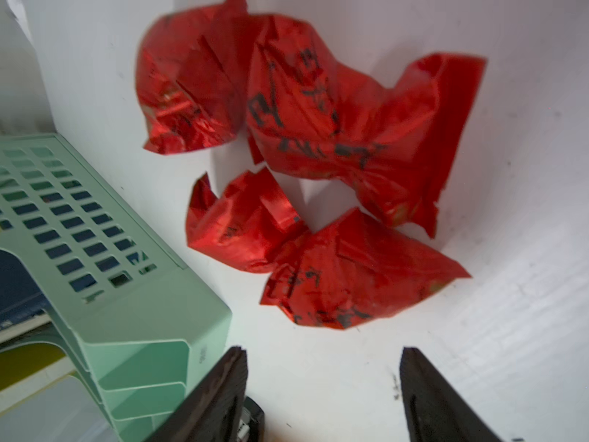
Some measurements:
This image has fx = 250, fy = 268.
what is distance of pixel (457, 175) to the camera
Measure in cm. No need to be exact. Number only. 9
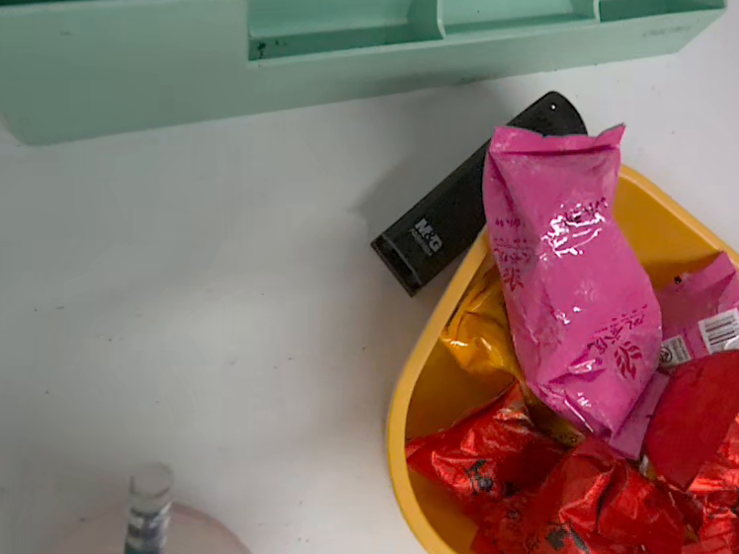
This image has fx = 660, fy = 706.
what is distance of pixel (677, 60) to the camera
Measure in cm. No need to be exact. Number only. 36
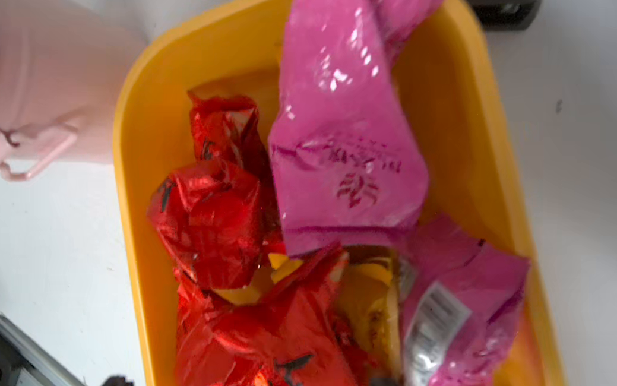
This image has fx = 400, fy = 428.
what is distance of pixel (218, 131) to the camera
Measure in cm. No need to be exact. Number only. 18
